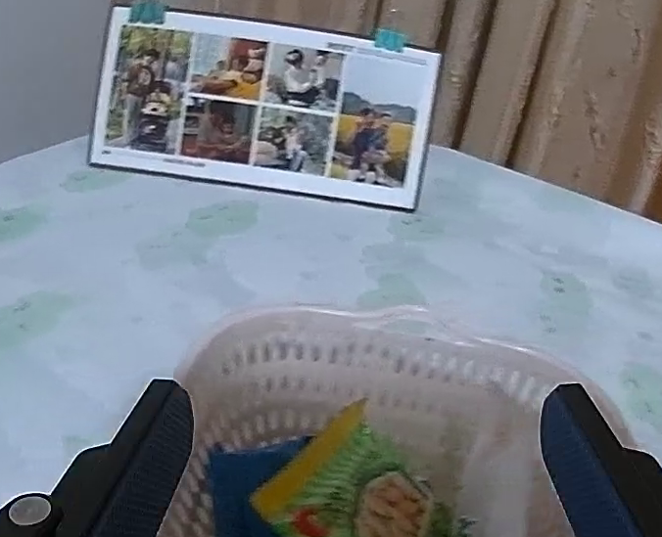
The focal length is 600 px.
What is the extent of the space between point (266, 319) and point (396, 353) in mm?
55

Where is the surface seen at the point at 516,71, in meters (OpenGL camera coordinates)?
(0.298, 0.316, -0.903)

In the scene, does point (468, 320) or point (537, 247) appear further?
point (537, 247)

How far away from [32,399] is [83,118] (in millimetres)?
930

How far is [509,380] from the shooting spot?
241 mm

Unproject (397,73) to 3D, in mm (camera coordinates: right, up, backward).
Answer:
(56, 166, -494)

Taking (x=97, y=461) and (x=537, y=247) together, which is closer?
(x=97, y=461)

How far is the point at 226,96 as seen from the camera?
49.1 cm

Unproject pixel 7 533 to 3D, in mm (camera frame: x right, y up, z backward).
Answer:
(-45, -37, -69)

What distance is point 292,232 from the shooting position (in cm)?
45.5

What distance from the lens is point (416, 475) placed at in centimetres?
24.3

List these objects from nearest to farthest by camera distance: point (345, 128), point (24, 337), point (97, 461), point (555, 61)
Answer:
point (97, 461), point (24, 337), point (345, 128), point (555, 61)

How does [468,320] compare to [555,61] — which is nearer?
[468,320]

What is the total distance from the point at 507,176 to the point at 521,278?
0.545 feet

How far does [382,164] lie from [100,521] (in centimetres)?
46.1

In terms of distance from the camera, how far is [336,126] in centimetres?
50.3

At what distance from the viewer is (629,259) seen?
20.02 inches

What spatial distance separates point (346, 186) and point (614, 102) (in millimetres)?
653

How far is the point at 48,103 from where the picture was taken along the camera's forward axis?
3.178 feet

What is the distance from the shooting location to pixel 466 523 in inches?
7.19

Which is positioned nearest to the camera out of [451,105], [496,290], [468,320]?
[468,320]

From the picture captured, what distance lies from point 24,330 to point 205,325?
10.4cm

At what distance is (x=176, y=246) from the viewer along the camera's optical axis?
406 mm
